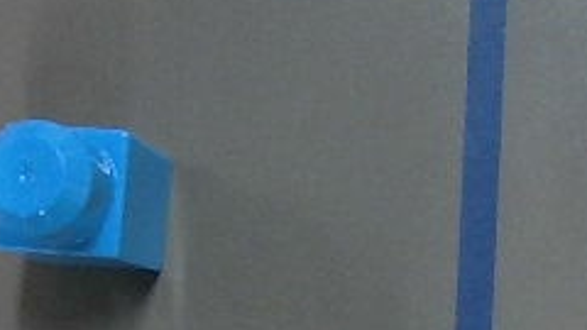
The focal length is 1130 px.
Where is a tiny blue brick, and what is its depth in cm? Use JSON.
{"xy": [67, 191], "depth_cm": 25.3}
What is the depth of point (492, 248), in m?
0.304
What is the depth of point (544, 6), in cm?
30.9
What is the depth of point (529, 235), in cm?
30.3
